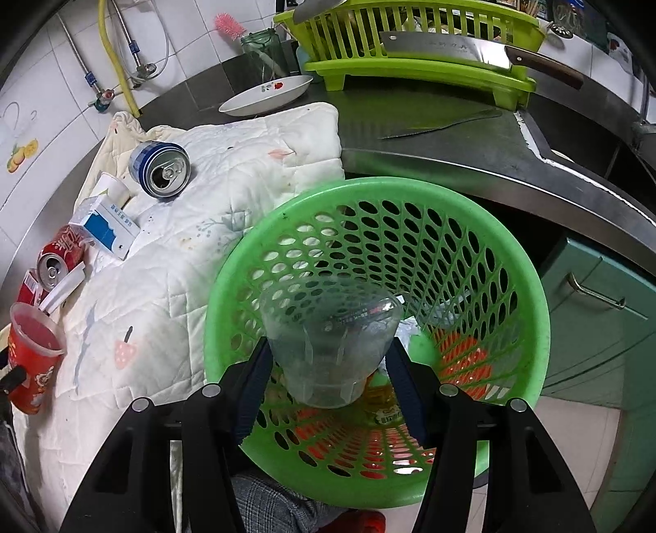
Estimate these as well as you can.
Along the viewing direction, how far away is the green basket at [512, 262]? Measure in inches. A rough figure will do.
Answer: 6 in
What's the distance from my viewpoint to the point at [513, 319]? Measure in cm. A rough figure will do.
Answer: 16 cm
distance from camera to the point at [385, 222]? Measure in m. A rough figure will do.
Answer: 0.26 m
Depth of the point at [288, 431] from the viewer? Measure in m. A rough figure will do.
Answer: 0.17 m
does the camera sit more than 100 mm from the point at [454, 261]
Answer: Yes
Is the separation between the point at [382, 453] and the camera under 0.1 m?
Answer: No
